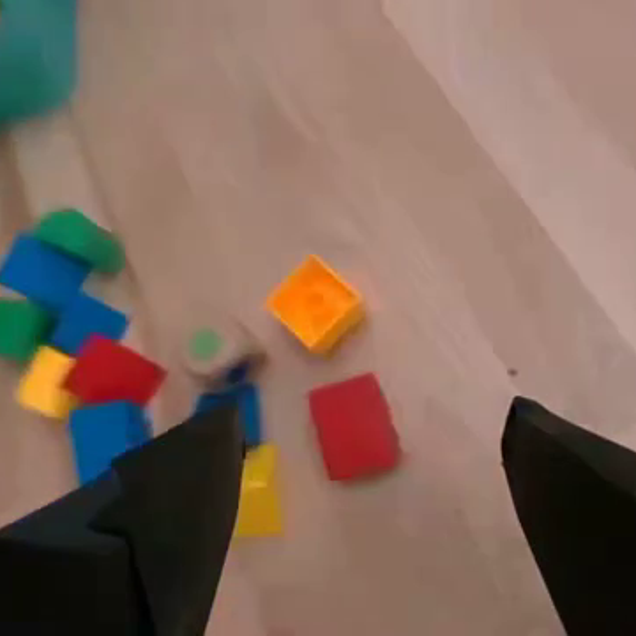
If the camera image is displayed rotated a half-turn, which side, right or left, would the small red block seen at <355, 433> be on relative to the green block seen at <66, 228>?
Answer:
Left.
Does a band rising from the image's bottom edge touch the small red block seen at <355, 433> before it touches the green block seen at <66, 228>?
Answer:
Yes.
If I put my fingers on the left side of the green block seen at <66, 228>, from the camera's view, are they between the green block seen at <66, 228> and the small red block seen at <355, 433>?
Answer:
No.
From the camera's view, which side of the small blue block seen at <43, 274>, left or right, is farther from the gripper?
Answer:
Left.
Is the small blue block seen at <43, 274> inside a full-height crop that spans from the image's right edge to the gripper?
Answer:
No.
